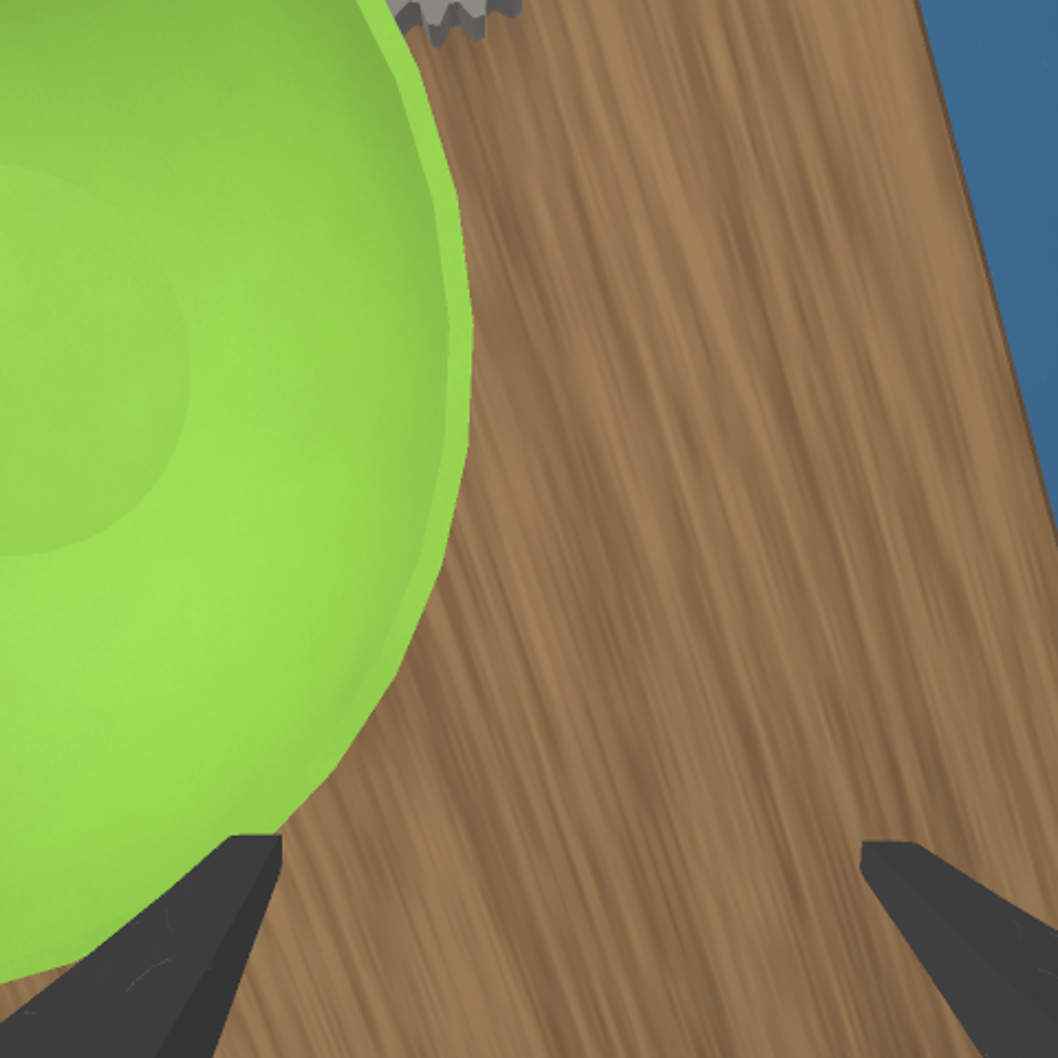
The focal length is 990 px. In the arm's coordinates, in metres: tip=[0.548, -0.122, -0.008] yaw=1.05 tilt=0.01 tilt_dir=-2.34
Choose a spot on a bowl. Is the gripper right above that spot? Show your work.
Bowl: at (89, 455)
Spot straight below the gripper: (536, 650)
Error right in the image ≈ -0.085 m
Error up in the image ≈ 0.038 m
Image right, in the arm's axes = (cos(yaw), sin(yaw)) = (cos(1.05), sin(1.05)) = (0.498, 0.867)
Image up, in the arm's axes = (-sin(yaw), cos(yaw)) = (-0.867, 0.498)
Move = error right · image right + error up · image up = -0.085 · (0.498, 0.867) + 0.038 · (-0.867, 0.498) = (-0.075, -0.055) m
Goal = tip + move = (0.548, -0.122) + (-0.075, -0.055) = (0.473, -0.177) m
Length of the move = √((-0.075)² + (-0.055)²) = 0.093 m
Lined up (within 0.02 m)? 0.093 ≥ 0.02, so no
